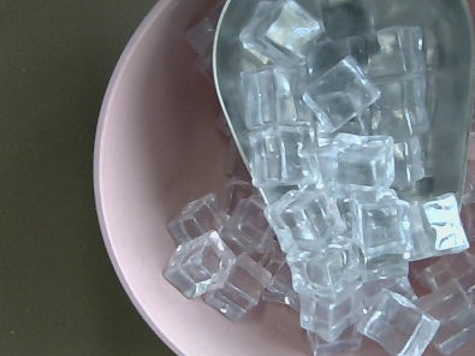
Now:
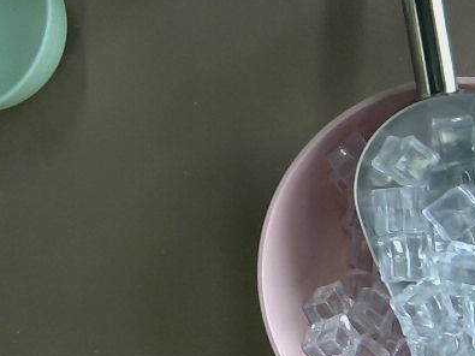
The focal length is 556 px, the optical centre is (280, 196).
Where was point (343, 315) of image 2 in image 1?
[213, 232]
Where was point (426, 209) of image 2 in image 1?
[306, 94]
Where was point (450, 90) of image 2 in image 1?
out of view
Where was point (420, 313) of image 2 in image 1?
[301, 224]
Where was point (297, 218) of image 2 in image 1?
[152, 114]
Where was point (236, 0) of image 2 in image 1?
out of view
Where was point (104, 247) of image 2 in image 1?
out of view
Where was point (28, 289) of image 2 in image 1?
out of view
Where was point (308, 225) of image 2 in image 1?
[170, 125]
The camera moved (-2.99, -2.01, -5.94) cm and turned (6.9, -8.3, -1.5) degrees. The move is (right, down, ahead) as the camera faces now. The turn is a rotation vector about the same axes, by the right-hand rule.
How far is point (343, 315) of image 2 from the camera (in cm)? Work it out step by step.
In image 1: (213, 232)
Lens distortion: small
With the camera's turn undone = (213, 232) rotated by (-6.9, 8.3, 1.5) degrees = (292, 299)
Disparity in x = 292 - 343 = -51 px
Pixels from centre = 292 - 280 = 12 px
Depth = (focal length · move right - pixels from centre · move ahead) / disparity = (556 · (-2.99) - 12 · (-5.94)) / (-51) = (-1662.44 - (-71.28)) / (-51) = -1591.16 / (-51) = 31.2 cm
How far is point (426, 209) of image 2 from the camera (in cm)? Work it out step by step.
In image 1: (306, 94)
Lens distortion: small
With the camera's turn undone = (306, 94) rotated by (-6.9, 8.3, 1.5) degrees = (389, 163)
Disparity in y = 163 - 209 = -46 px
Pixels from centre = 163 - 196 = -33 px
Depth = (focal length · move down - pixels from centre · move ahead) / disparity = (556 · (-2.01) - (-33) · (-5.94)) / (-46) = (-1117.56 - 196.02) / (-46) = -1313.58 / (-46) = 28.6 cm
